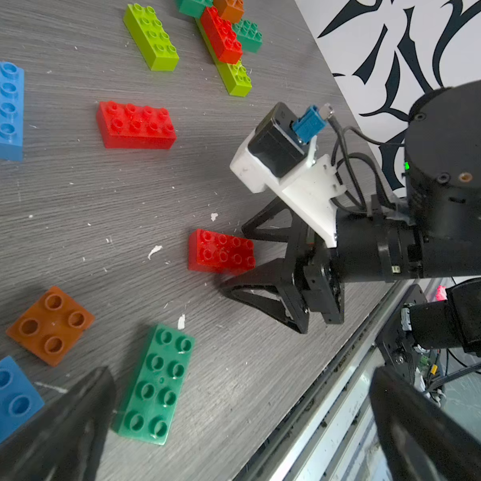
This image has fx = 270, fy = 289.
Q: gripper aperture needed for the orange square brick @ (49, 328) in cm? Tell me briefly.
A: Roughly 3.2 cm.
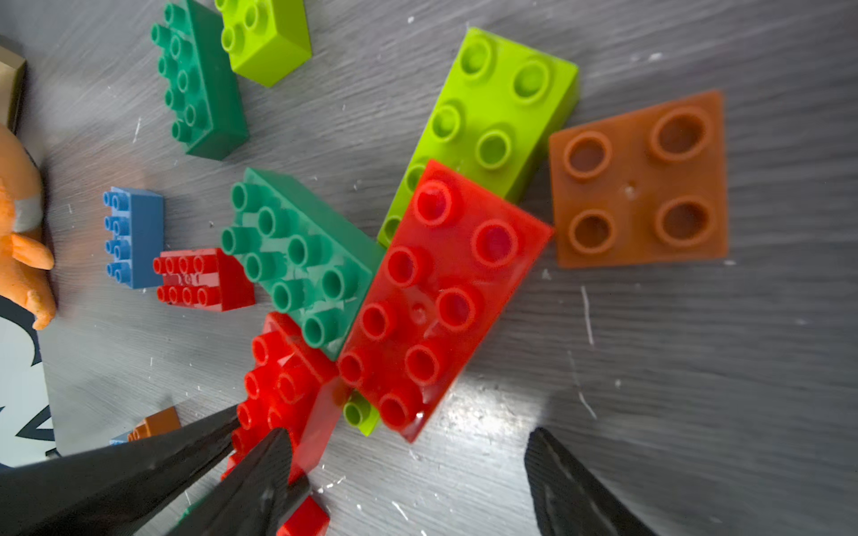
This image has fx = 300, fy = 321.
Q: gripper aperture needed for the blue brick @ (135, 220) in cm? Tell me briefly.
A: Roughly 3.7 cm.
